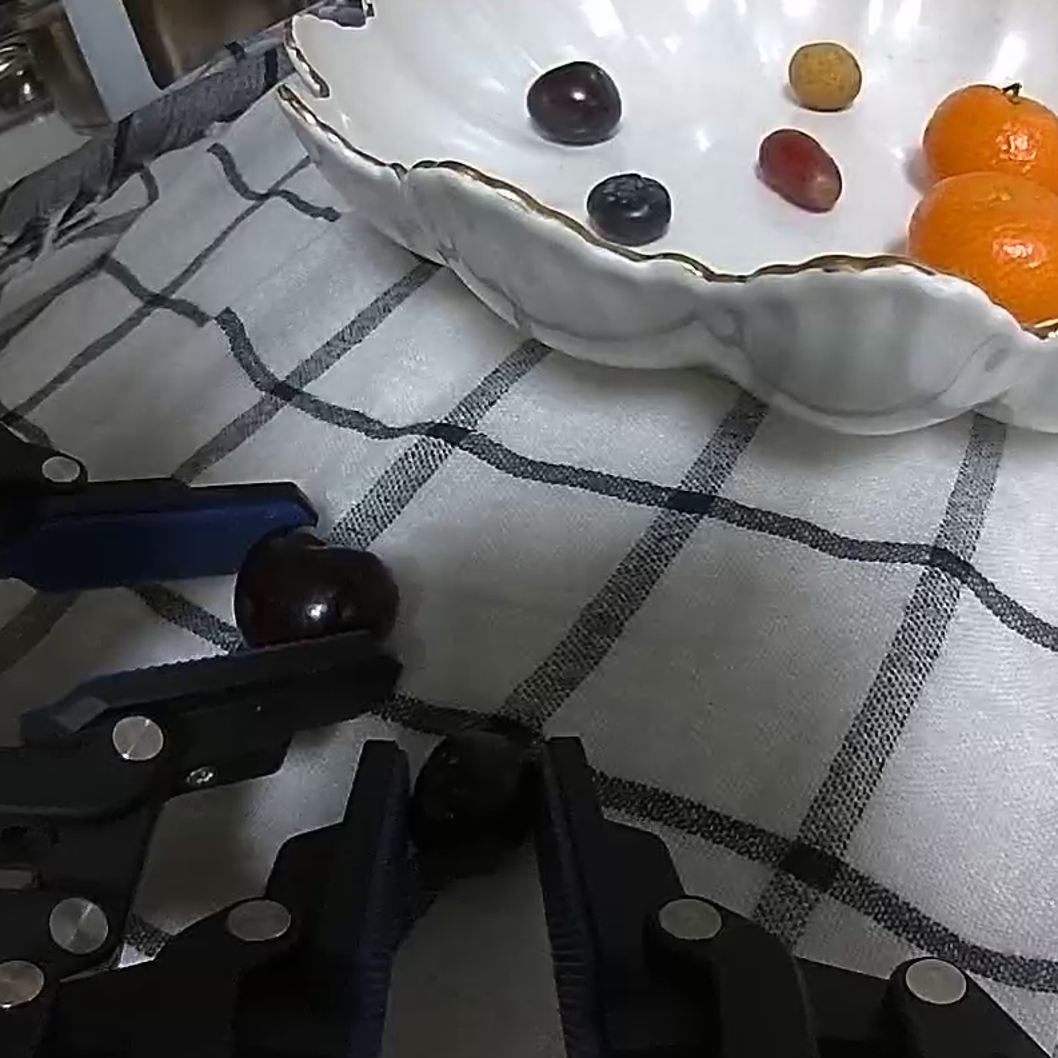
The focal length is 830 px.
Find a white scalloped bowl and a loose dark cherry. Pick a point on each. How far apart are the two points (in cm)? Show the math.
White scalloped bowl: at (793, 346), depth ~ 11.0 cm
Loose dark cherry: at (315, 595), depth ~ 13.5 cm
Difference in the image plane ~ 8.2 cm
Depth difference = 13.5 - 11.0 = 2.5 cm
Total distance = sqrt(difference in the image plane**2 + depth difference**2) = sqrt(8.2**2 + 2.5**2) = 8.6 cm
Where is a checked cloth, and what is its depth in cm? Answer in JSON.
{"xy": [859, 626], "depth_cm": 13.4}
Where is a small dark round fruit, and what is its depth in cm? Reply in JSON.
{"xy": [472, 806], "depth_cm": 11.4}
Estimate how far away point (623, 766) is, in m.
0.129
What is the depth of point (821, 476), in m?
0.156
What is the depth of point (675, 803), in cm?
12.3
